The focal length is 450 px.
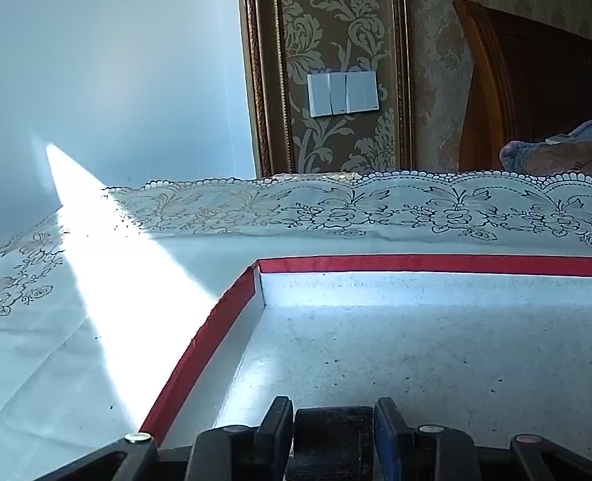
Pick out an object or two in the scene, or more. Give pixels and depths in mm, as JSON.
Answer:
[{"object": "wooden headboard", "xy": [546, 88], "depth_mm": 1171}, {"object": "red-rimmed white tray", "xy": [463, 264], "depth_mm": 269}]

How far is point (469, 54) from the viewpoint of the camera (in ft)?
3.680

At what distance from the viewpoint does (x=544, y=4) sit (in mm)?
1257

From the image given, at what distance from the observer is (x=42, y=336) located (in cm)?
29.1

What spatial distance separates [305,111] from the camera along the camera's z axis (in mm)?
865

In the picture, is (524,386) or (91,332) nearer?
(524,386)

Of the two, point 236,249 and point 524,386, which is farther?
point 236,249

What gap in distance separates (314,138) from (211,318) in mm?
710

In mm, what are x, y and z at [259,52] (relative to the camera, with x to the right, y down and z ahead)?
(-70, -347, 770)

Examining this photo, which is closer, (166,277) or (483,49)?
(166,277)

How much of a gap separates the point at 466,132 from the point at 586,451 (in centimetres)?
111.7

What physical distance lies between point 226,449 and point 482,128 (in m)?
1.184

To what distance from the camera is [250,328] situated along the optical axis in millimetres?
268

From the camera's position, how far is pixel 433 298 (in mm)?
275

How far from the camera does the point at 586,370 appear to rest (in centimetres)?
19.9

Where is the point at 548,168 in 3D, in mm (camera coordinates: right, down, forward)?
(596, -190, 942)

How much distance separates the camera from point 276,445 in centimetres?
10.6

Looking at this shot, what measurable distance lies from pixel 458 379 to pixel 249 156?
69.1 centimetres
